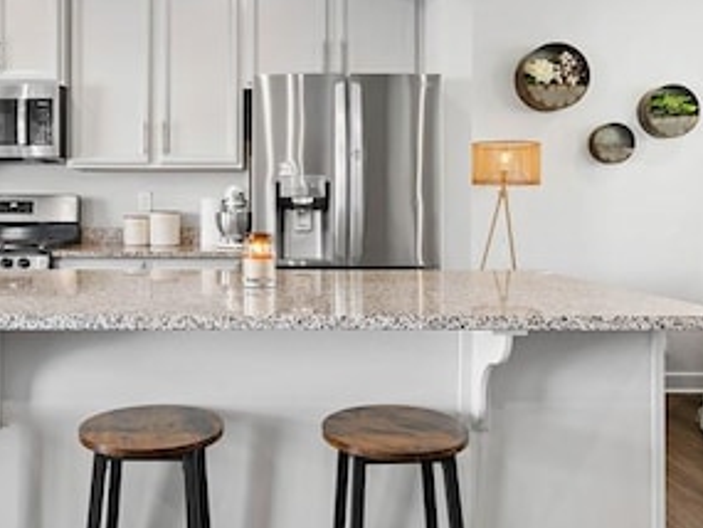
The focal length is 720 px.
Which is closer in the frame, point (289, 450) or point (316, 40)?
point (289, 450)

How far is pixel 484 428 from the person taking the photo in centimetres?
189

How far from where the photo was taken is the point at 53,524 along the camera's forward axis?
5.91 feet

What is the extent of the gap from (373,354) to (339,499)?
0.36 meters

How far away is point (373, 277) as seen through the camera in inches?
89.4

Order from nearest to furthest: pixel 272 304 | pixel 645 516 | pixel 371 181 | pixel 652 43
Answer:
pixel 272 304 → pixel 645 516 → pixel 371 181 → pixel 652 43

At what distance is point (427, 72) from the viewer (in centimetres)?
377

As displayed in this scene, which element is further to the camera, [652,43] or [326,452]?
[652,43]

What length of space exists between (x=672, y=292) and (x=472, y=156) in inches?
68.4

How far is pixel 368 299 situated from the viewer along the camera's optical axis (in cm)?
176

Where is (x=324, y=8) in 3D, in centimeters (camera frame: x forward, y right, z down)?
(386, -15, -141)

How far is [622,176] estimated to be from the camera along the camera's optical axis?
463cm

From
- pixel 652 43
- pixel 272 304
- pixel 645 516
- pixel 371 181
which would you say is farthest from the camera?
pixel 652 43

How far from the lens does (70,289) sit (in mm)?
1831

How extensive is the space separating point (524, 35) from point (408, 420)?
338 cm

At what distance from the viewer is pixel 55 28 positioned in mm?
3561

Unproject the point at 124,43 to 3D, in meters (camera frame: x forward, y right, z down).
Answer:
(3.75, -1.25, -1.22)

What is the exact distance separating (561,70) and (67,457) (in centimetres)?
368

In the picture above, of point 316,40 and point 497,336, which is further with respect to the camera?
point 316,40

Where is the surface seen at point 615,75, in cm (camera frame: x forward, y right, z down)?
(455, 158, -116)

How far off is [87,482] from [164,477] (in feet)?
0.64

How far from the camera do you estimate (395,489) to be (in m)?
1.92

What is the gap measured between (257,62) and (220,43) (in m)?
0.23
